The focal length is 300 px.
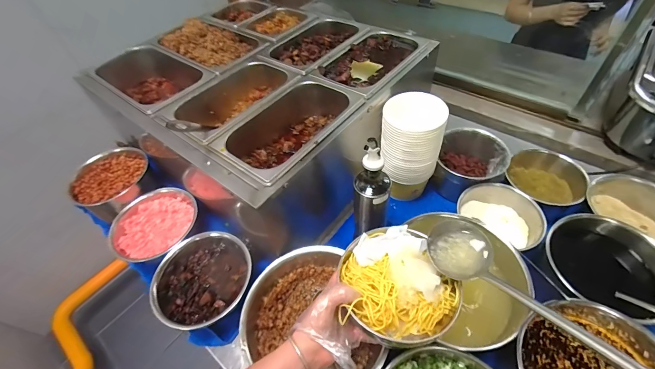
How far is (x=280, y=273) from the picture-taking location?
0.57 meters

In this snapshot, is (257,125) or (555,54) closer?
(257,125)

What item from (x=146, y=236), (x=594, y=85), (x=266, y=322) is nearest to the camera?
(x=266, y=322)

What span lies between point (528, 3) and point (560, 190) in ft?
3.13

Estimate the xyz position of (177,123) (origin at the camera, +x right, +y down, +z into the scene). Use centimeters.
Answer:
(-24.0, -9.7, 48.1)

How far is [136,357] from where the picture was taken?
118.5 cm

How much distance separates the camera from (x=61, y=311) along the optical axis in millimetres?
1084

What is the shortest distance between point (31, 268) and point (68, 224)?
22.2 cm

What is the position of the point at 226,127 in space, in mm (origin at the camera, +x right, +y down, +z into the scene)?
(-179, -102, 539)

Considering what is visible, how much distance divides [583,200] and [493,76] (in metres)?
0.59

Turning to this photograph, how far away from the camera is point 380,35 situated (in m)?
0.72

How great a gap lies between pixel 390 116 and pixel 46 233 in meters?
1.20

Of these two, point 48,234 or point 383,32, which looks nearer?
point 383,32

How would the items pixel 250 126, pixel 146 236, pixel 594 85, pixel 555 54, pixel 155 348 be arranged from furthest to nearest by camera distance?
1. pixel 155 348
2. pixel 555 54
3. pixel 594 85
4. pixel 146 236
5. pixel 250 126

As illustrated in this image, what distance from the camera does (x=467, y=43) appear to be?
1165 mm

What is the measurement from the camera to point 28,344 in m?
1.03

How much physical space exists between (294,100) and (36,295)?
1367 mm

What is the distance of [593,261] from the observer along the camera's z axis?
0.53 m

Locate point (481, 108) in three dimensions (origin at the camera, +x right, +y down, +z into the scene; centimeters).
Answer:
(45.6, -22.4, 89.3)

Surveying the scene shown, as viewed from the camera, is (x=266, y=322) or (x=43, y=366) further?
(x=43, y=366)

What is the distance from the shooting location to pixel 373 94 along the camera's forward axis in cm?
58.1

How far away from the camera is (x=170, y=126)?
0.48 metres

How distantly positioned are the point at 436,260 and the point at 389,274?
63mm
